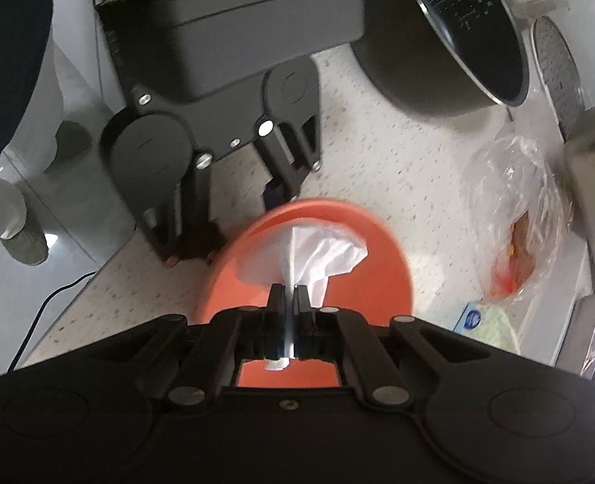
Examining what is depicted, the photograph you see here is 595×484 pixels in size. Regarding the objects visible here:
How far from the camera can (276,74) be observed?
0.165 m

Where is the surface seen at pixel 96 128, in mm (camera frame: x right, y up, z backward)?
(-588, 320, -848)

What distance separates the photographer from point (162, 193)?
15.5cm

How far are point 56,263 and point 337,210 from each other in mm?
972

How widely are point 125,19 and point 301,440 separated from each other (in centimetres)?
12.2

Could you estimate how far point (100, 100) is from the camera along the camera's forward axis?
83.0 centimetres

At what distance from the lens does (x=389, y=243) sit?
211 mm

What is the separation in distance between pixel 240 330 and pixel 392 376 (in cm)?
4.8

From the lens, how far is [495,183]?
368 millimetres

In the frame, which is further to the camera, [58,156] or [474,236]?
[58,156]

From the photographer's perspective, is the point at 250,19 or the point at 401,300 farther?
the point at 401,300

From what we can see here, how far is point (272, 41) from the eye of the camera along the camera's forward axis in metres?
0.091

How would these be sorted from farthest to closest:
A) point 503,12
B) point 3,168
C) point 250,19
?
point 3,168, point 503,12, point 250,19

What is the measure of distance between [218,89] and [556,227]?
46.6 centimetres

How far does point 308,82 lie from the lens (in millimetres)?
183

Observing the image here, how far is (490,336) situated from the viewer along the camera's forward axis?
1.107ft

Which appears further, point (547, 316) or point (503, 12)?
point (547, 316)

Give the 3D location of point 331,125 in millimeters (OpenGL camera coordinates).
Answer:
(31, 102, -294)

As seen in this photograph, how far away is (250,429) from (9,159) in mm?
1127

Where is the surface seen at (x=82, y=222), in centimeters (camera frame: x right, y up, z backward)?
(-62.2, 4.3, -86.9)

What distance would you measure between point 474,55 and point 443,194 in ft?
0.589

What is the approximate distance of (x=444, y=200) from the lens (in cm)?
36.6

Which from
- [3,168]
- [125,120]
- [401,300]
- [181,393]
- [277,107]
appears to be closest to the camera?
[181,393]
